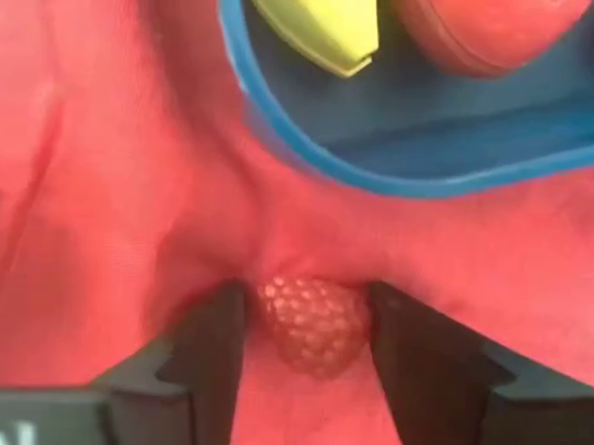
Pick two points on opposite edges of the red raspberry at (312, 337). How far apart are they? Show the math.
Real size ≈ 2.4 cm
Edges: (312, 277), (312, 376)
Size in the image = 376 - 277 = 99 px
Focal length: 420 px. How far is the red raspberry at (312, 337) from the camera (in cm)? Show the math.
Distance = focal length * real size / size in the image = 420 * 2.4 / 99 = 10.2 cm
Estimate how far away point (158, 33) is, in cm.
9.7
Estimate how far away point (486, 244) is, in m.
0.111
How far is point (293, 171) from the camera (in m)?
0.105
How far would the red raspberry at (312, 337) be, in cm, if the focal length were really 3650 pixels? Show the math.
Distance = focal length * real size / size in the image = 3650 * 2.4 / 99 = 88.5 cm
